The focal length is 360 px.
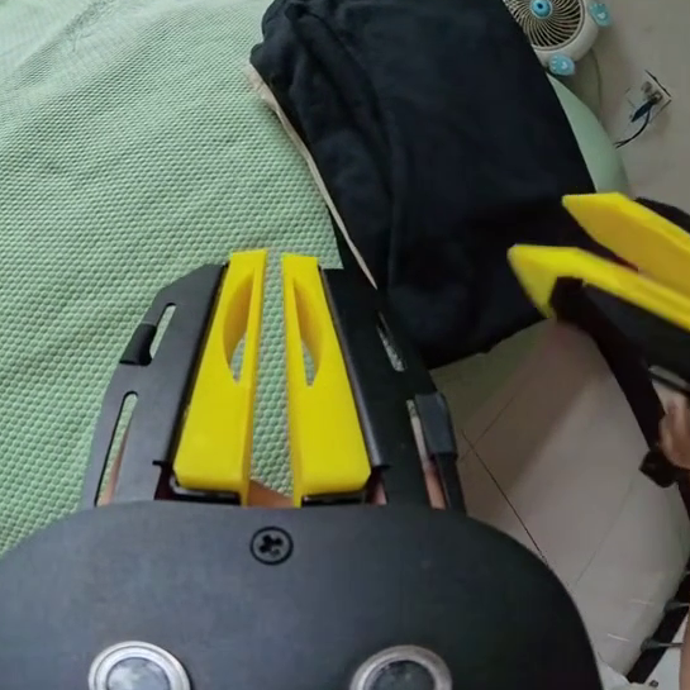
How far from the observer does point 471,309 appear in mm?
254

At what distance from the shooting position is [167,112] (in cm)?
31.8

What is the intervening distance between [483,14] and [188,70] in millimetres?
371

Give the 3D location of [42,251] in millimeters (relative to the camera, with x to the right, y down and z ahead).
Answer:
(-279, -77, 245)

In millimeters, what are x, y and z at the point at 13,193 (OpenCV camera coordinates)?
(-342, -146, 241)

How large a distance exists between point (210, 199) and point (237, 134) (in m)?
0.096

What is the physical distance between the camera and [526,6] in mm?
561

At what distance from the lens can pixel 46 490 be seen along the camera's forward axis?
21.0cm

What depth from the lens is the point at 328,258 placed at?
33.0cm

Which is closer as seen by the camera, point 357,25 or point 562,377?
point 357,25

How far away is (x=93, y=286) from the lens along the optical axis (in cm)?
25.8

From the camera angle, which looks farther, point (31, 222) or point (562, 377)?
point (562, 377)

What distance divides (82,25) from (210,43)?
247 mm

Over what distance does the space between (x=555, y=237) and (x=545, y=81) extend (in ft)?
0.564

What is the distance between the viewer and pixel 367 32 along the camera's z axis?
0.771ft

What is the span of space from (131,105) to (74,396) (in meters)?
0.341

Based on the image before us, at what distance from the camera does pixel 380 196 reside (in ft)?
0.804

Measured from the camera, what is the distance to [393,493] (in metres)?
0.071

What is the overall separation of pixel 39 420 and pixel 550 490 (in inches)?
49.08

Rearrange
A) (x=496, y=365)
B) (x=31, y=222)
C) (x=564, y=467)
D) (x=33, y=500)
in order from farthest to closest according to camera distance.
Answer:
(x=564, y=467) → (x=496, y=365) → (x=31, y=222) → (x=33, y=500)

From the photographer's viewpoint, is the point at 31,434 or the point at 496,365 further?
the point at 496,365

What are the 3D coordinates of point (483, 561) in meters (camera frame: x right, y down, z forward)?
(0.025, 0.039, 0.057)

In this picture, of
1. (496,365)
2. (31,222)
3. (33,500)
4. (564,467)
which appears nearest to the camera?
(33,500)
